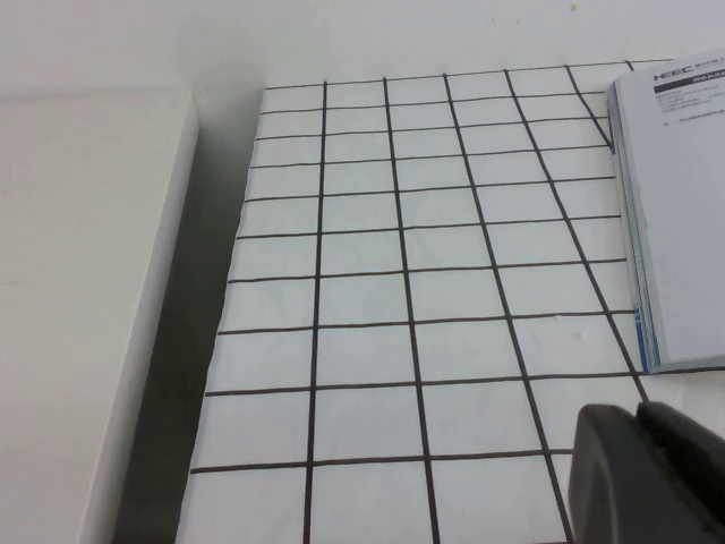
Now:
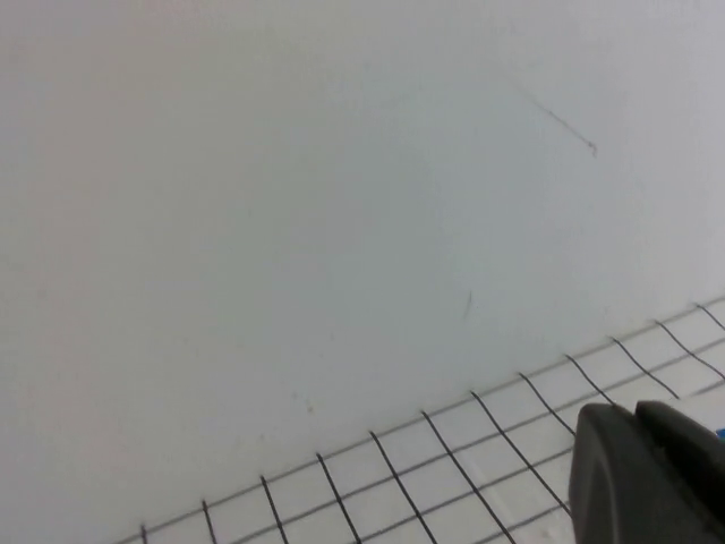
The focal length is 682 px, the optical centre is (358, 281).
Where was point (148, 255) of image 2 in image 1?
out of view
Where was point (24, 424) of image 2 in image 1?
out of view
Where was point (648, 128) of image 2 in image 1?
out of view
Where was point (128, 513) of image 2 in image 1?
[379, 57]
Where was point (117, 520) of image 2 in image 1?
[368, 60]
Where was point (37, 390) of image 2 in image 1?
out of view
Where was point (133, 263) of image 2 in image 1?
out of view
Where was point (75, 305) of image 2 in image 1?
out of view
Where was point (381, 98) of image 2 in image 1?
out of view
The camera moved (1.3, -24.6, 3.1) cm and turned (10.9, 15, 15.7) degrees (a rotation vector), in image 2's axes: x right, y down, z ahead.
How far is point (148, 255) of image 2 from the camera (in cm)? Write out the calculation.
Match in image 1: out of view, so can't triangulate
Depth by eye ≈ 45.8 cm
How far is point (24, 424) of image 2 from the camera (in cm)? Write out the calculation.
Match in image 1: out of view, so can't triangulate
Depth by eye ≈ 48.1 cm
